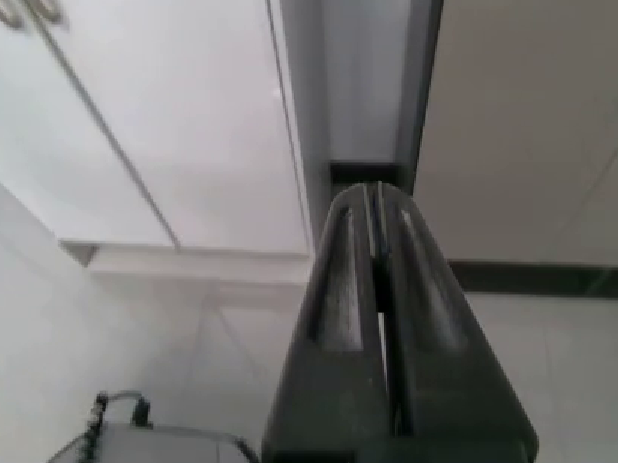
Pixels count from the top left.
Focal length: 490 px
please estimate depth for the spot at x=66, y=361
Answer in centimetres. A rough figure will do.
106 centimeters or so.

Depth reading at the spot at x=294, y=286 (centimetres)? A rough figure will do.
106 centimeters, roughly.

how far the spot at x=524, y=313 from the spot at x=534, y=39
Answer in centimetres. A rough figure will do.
Straight line: 64 centimeters.

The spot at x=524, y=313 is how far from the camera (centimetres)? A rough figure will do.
Close to 103 centimeters.

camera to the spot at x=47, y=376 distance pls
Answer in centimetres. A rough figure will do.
I'd estimate 105 centimeters.

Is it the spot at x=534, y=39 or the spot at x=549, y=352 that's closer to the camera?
The spot at x=534, y=39, I think.

